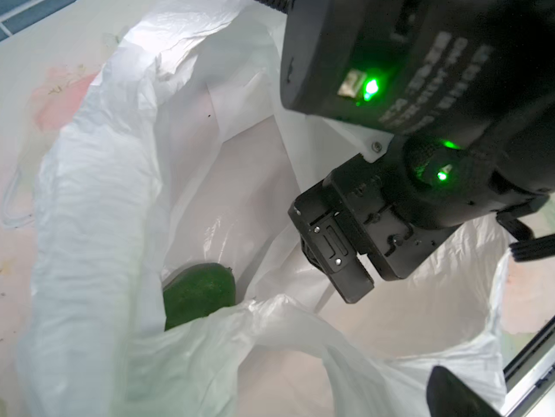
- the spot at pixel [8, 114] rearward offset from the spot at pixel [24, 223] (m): 0.055
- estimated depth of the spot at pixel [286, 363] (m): 0.266
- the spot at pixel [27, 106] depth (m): 0.397
